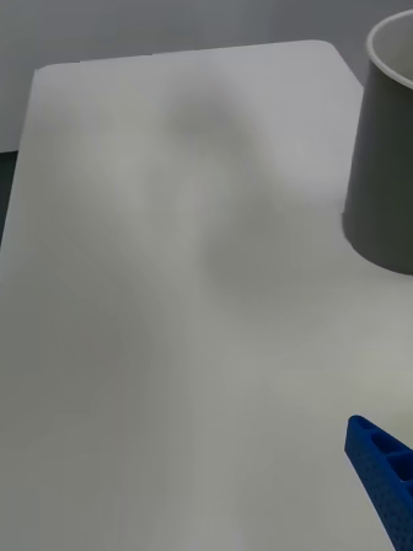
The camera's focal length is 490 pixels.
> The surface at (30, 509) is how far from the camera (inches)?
Around 15.7 inches.
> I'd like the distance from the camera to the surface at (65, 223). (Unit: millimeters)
Depth: 645 millimeters.
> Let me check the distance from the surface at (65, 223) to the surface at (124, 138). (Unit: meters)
They're about 0.214 meters apart.
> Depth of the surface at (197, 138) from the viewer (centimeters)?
Close to 78.7 centimeters.
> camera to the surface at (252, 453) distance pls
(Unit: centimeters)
The depth is 44.4 centimeters.
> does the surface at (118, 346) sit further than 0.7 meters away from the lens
Nope.
